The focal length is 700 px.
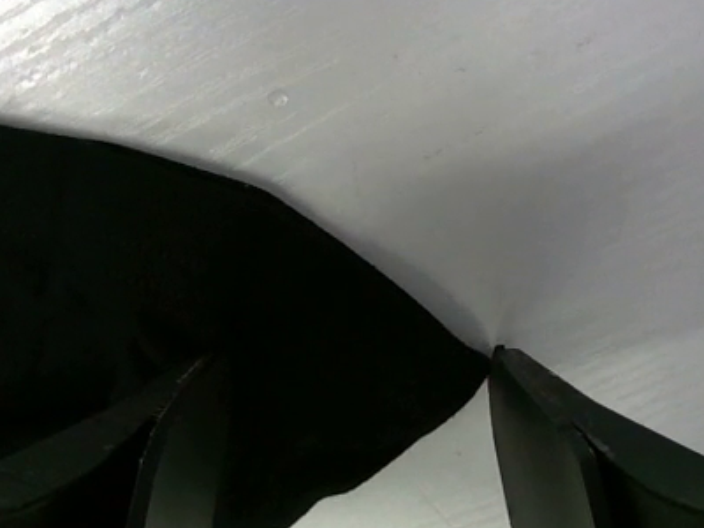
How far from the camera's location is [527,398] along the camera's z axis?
4.40 inches

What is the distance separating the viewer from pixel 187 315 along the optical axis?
143mm

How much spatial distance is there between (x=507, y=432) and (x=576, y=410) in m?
0.03

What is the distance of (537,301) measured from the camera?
0.14 metres

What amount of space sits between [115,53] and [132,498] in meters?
0.08

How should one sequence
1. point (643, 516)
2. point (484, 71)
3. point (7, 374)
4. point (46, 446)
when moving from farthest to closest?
point (7, 374) → point (484, 71) → point (46, 446) → point (643, 516)

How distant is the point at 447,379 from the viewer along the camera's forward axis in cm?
14.9

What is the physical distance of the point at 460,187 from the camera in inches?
5.22

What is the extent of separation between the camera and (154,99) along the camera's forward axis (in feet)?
0.42

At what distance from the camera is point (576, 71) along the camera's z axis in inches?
4.83

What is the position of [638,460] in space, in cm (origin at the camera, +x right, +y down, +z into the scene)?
(3.5, 2.4, 8.3)

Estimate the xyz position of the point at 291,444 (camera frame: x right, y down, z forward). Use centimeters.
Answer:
(-1.4, 4.1, 15.6)

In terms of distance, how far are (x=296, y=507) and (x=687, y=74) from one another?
0.12 m

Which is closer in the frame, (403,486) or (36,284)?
(36,284)

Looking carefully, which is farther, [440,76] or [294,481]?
[294,481]

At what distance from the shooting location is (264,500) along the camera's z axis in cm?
16.3

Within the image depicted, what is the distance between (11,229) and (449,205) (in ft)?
0.28

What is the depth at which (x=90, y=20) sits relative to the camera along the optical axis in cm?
12.3

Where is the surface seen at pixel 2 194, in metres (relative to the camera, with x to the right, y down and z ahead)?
(-0.067, -0.013, 0.133)

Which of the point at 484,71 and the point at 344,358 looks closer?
the point at 484,71

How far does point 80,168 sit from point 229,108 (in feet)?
0.10

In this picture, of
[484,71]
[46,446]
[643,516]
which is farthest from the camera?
[484,71]

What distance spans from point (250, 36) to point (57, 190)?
48 mm
